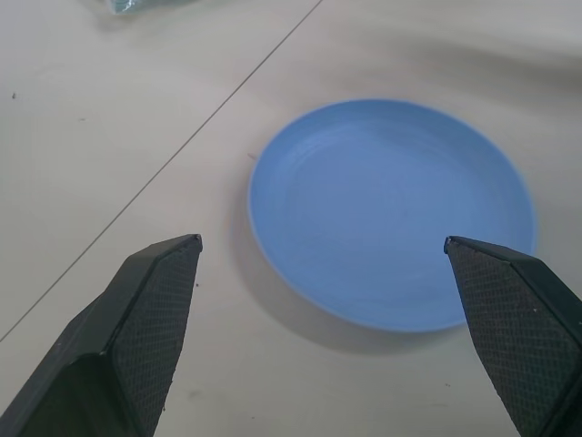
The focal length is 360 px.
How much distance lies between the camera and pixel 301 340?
0.210 m

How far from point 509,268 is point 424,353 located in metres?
0.143

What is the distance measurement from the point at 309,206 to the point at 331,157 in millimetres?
51

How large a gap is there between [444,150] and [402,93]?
0.088 meters

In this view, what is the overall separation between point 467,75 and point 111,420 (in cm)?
39.8

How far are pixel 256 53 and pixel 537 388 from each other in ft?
1.287

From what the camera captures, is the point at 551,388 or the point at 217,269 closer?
the point at 551,388

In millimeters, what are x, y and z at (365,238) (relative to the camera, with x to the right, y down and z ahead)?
(50, 13, 244)

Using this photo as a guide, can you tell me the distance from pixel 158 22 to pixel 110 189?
253mm

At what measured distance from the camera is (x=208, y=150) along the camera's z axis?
304 mm

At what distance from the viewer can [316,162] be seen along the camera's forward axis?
0.281 m

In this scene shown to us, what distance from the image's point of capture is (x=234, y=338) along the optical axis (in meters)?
0.212

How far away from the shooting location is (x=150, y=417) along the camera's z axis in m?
0.069

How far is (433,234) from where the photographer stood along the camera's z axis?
9.66 inches

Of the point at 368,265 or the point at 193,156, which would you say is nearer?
the point at 368,265

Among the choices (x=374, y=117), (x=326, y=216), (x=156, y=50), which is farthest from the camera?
(x=156, y=50)

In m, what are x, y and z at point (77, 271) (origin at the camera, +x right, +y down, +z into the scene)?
(-0.148, 0.036, 0.247)

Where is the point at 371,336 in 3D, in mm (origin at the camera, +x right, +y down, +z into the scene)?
(47, 68, 210)

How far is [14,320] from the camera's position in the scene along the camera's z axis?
22.9 centimetres

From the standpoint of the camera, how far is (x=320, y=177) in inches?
10.77

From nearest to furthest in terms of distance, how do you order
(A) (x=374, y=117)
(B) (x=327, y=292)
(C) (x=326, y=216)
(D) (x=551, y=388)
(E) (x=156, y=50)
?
(D) (x=551, y=388)
(B) (x=327, y=292)
(C) (x=326, y=216)
(A) (x=374, y=117)
(E) (x=156, y=50)

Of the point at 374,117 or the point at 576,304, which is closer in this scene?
the point at 576,304

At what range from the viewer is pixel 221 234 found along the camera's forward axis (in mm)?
255
